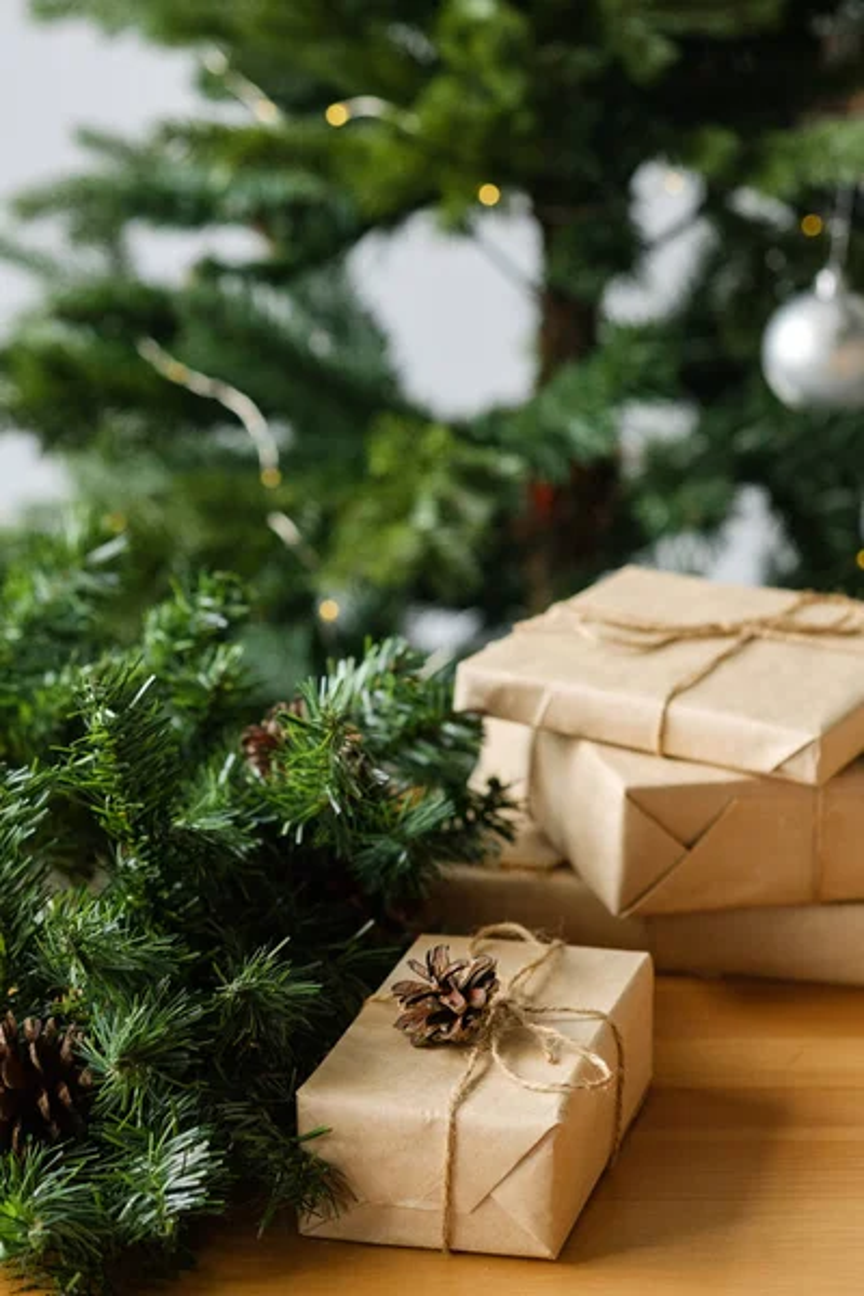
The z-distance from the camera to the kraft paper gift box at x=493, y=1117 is 42.9 inches.
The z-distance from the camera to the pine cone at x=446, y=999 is 45.1 inches.
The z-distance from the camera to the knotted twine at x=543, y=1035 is 44.8 inches.
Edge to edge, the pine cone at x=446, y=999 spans 1.7 inches.
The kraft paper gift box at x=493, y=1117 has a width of 5.4 inches.
